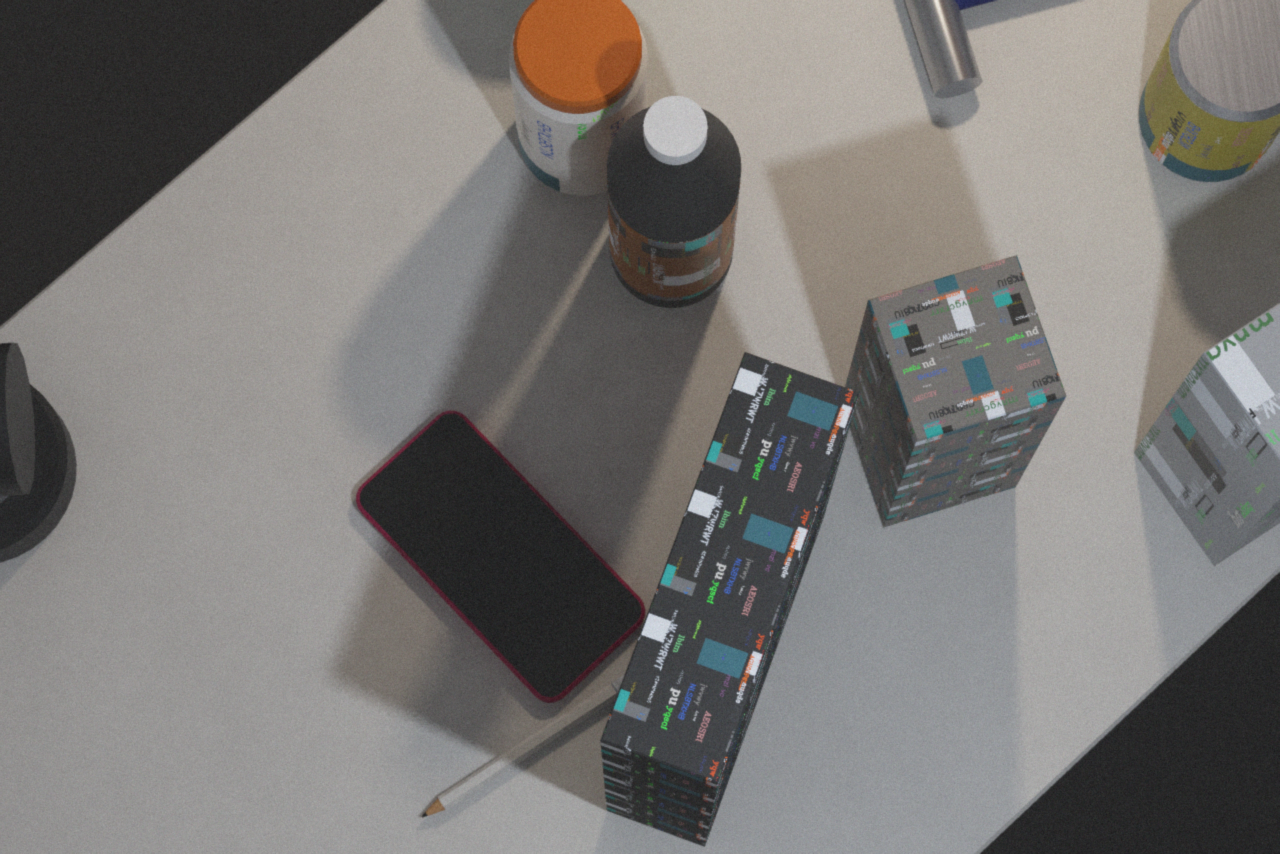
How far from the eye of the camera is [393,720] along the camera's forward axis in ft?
5.37

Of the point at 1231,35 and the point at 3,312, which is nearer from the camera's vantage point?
the point at 1231,35

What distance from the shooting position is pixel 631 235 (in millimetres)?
1580

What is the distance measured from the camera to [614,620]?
5.381 feet

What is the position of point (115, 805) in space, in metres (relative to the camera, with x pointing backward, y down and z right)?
(-1.627, 0.194, -0.269)

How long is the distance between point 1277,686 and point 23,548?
3.961 ft

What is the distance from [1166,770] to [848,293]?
3.054ft

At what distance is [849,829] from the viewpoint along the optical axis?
162.4 centimetres

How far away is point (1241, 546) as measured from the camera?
5.384 ft

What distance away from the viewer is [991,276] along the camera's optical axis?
58.17 inches

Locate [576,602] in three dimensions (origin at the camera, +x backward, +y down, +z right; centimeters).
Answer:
(-164.2, 9.1, -3.3)

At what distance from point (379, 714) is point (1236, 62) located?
0.55 m

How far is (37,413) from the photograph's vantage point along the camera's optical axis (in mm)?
1637

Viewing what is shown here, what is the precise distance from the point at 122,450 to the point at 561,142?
286mm

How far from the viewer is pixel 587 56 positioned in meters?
1.56

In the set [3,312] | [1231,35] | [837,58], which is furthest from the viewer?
[3,312]

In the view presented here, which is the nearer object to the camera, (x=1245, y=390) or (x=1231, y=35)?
(x=1245, y=390)

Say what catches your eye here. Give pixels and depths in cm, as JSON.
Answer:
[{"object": "bottle", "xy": [672, 202], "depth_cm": 153.1}, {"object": "box", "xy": [724, 598], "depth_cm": 136.6}]
